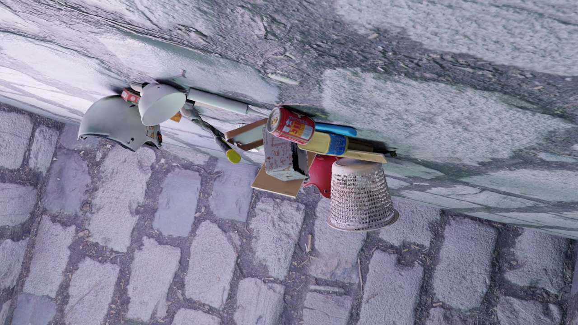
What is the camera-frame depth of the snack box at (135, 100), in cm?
116.0
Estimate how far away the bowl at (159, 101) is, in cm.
97.4
